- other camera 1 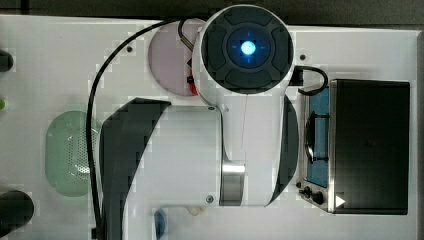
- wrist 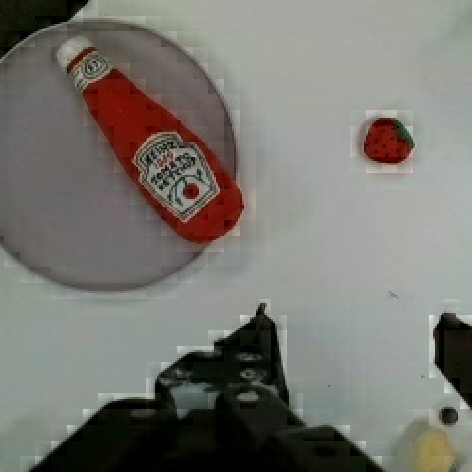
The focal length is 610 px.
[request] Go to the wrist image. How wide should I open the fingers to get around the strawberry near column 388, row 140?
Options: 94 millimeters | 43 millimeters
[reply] 43 millimeters
